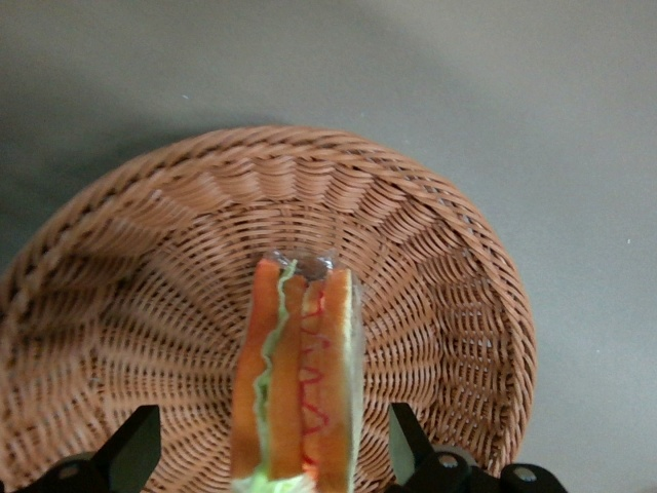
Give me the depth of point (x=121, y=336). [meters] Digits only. 0.219
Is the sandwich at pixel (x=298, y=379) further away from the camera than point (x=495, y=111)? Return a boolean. False
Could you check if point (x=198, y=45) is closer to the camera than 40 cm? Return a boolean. True
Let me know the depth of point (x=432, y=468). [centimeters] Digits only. 10.3
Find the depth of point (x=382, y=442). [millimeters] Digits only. 266
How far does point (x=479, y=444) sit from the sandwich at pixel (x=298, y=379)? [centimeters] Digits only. 14.7
